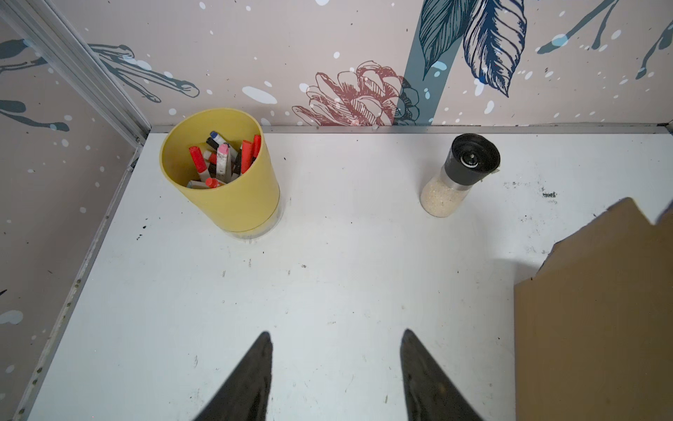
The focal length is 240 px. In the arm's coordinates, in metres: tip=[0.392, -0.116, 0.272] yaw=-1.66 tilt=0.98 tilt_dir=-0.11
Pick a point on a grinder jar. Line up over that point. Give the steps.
Grinder jar: at (454, 183)
Spot straight below the gripper: (326, 347)
Gap right in the image ≈ 0.180 m
Gap up in the image ≈ 0.189 m
Image right, in the arm's axes = (cos(yaw), sin(yaw)) = (cos(-1.66), sin(-1.66)) = (-0.089, -0.996)
Image up, in the arm's axes = (-sin(yaw), cos(yaw)) = (0.996, -0.089)
Move = gap right · image right + gap up · image up = 0.180 · (-0.089, -0.996) + 0.189 · (0.996, -0.089) = (0.172, -0.196) m
Target = tip + move = (0.392, -0.116) + (0.172, -0.196) = (0.564, -0.312) m
Length of the move = √(0.172² + (-0.196)²) = 0.261 m
Lined up to begin with (within 0.02 m)? 0.261 ≥ 0.02, so no
